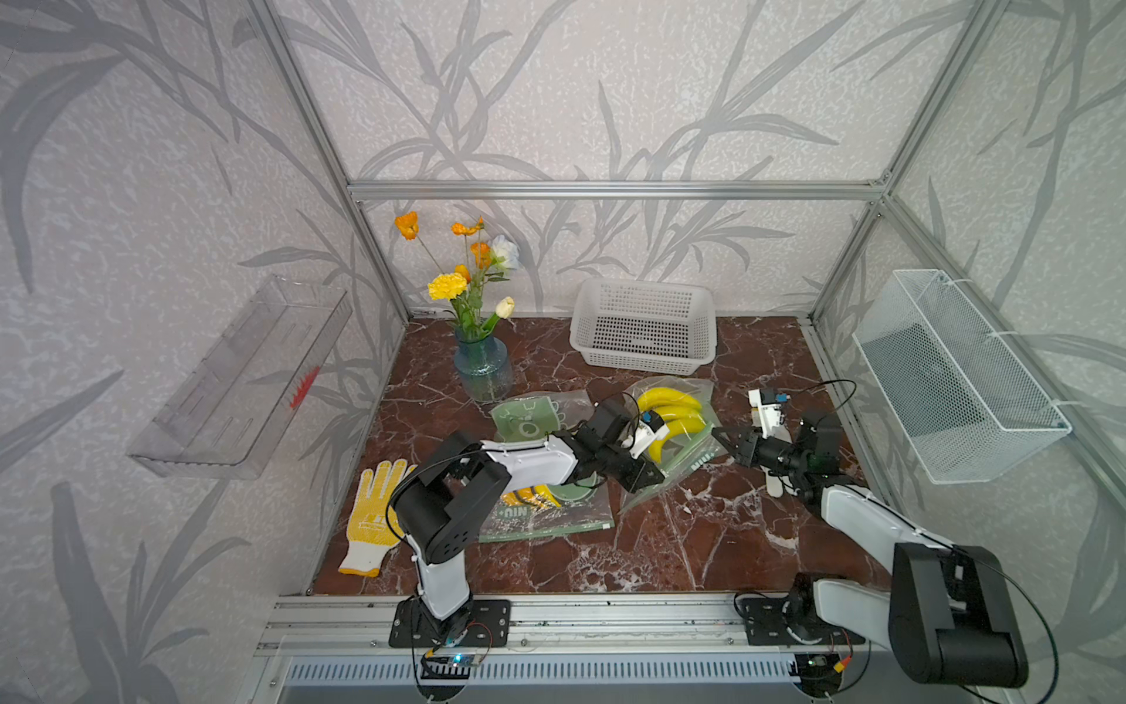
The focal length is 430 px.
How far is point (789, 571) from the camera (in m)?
0.811
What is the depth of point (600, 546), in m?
0.838
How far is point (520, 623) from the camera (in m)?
0.762
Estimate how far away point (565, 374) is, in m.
1.109
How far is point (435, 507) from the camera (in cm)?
48.9
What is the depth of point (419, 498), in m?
0.495
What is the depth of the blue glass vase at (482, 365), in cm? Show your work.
Actual size ≈ 12.2 cm
Edge pixels: (454, 365), (509, 365)
Apparent size = 509 - 454 = 55 px
Depth = focal length * actual size / apparent size = 430 * 12.2 / 55 = 95.4 cm
